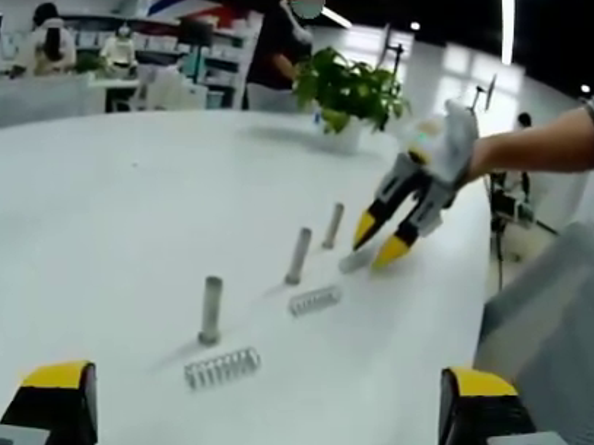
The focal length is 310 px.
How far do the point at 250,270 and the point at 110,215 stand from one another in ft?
0.64

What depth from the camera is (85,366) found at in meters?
0.08

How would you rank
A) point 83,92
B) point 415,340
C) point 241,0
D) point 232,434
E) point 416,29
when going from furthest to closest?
point 241,0
point 416,29
point 83,92
point 415,340
point 232,434

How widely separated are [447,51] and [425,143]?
4952 millimetres

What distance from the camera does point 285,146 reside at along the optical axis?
0.87m

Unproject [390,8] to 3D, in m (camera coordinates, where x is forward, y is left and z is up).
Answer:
(3.968, -1.571, 3.458)

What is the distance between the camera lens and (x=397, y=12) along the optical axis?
4045 millimetres

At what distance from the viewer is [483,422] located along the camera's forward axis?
6.4 centimetres

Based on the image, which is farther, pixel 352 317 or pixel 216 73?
pixel 216 73

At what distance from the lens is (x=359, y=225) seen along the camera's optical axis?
14.57 inches

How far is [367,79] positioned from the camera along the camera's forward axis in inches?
33.56

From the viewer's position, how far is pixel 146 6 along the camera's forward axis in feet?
11.33

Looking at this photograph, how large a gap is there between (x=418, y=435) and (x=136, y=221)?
363 millimetres

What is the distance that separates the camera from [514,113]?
11.469ft

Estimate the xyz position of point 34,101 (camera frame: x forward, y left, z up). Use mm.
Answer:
(755, 946, 449)

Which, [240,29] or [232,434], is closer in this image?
[232,434]

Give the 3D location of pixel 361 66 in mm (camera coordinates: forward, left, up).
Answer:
(870, -207, 489)

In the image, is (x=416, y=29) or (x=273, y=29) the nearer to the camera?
(x=273, y=29)

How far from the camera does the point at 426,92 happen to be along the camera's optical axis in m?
4.24

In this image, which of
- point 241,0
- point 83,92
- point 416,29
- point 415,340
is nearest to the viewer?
point 415,340

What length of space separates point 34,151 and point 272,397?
2.251ft

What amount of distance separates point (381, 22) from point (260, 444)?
5.52 m

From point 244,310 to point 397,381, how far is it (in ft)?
0.47
